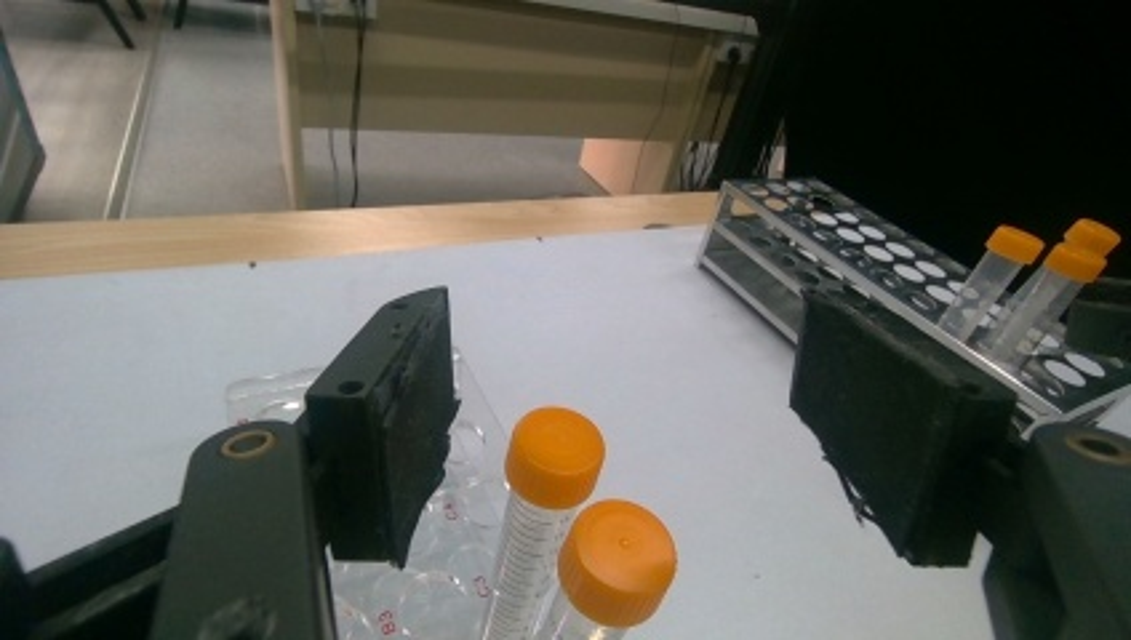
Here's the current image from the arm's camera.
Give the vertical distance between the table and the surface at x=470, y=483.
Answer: 0.068 metres.
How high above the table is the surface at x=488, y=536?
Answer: 0.068 metres.
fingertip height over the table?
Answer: 0.150 metres.
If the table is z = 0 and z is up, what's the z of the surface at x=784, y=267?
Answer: 0.044 metres.
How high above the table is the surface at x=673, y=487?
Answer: 0.000 metres.
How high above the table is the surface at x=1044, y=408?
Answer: 0.071 metres.
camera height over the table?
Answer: 0.214 metres.
